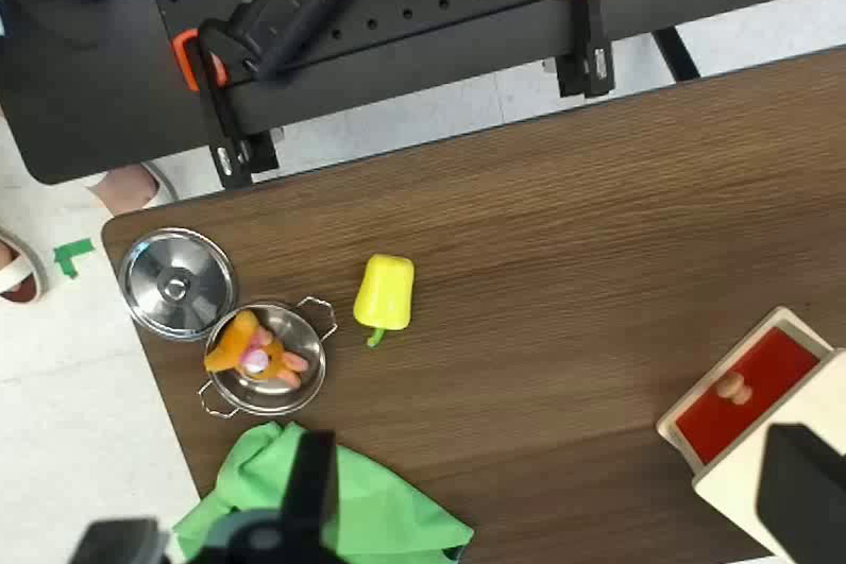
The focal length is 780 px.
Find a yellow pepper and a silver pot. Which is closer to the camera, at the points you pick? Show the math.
Yellow pepper: pixel (386, 291), depth ~ 59.7 cm
Silver pot: pixel (304, 338), depth ~ 65.9 cm
Depths: 59.7 < 65.9
Closer: yellow pepper
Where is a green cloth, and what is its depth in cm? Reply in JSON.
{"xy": [389, 518], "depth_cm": 70.7}
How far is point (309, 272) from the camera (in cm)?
64.8
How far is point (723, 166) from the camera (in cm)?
59.9
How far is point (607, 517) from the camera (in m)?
0.727
